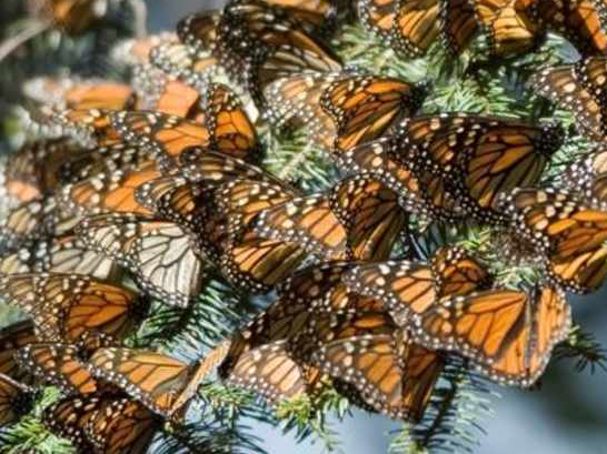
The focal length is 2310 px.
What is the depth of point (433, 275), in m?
0.68
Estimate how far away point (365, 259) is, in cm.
69.7
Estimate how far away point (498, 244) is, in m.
0.70
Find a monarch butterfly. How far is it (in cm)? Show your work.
Location: (475, 155)
Endpoints: (390, 145), (546, 162)
Size in pixels = √((546 − 390)² + (162 − 145)²) = 157 px
Actual size ≈ 4.7 cm
Distance from the camera = focal length × actual size / size in pixels = 2310 × 4.7 / 157 = 69.2 cm
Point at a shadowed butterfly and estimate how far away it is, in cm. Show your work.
Location: (499, 330)
Endpoints: (411, 329), (568, 331)
Size in pixels = √((568 − 411)² + (331 − 329)²) = 157 px
Actual size ≈ 4.6 cm
Distance from the camera = focal length × actual size / size in pixels = 2310 × 4.6 / 157 = 67.7 cm
